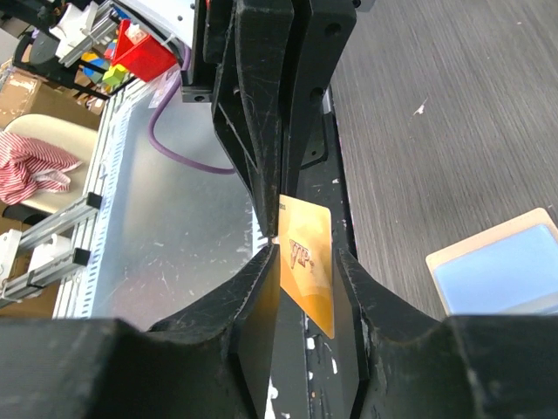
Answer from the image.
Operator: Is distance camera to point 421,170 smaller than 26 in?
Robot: yep
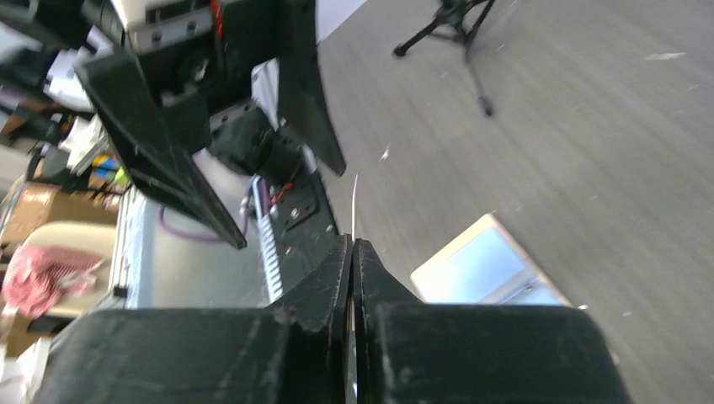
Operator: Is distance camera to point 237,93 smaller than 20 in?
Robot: yep
